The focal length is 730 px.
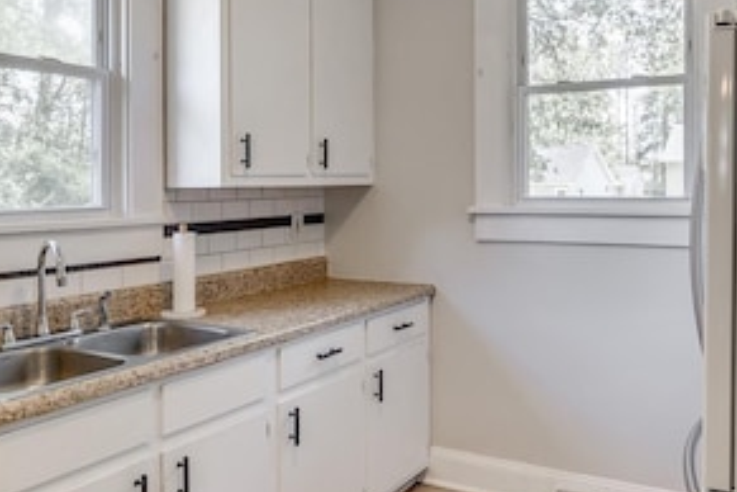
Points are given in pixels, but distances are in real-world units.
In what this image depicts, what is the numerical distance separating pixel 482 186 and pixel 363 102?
26.0 inches

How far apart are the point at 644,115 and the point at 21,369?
2.25 m

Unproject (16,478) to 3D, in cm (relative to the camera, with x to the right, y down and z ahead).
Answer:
(-74, 48, 170)

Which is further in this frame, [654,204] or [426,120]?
[426,120]

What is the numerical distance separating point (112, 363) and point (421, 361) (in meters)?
1.39

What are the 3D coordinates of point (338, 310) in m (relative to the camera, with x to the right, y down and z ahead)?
(-0.10, 0.22, 2.66)

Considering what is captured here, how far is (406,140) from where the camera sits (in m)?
3.21

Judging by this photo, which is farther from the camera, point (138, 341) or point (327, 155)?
point (327, 155)

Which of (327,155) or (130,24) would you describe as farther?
(327,155)

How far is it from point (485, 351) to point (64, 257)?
5.41 feet

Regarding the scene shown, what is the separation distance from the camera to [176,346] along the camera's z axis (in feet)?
8.38

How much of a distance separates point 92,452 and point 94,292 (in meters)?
0.79

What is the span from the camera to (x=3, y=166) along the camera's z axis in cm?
231

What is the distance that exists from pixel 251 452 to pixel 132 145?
111 cm

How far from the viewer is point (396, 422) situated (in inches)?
117

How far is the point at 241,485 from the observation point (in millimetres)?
2250

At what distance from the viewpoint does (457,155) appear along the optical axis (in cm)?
307

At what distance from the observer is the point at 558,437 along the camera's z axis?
295cm

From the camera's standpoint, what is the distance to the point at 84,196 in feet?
8.34

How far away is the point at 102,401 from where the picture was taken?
1.86 meters

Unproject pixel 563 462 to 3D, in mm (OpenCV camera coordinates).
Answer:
(797, 860, 2950)
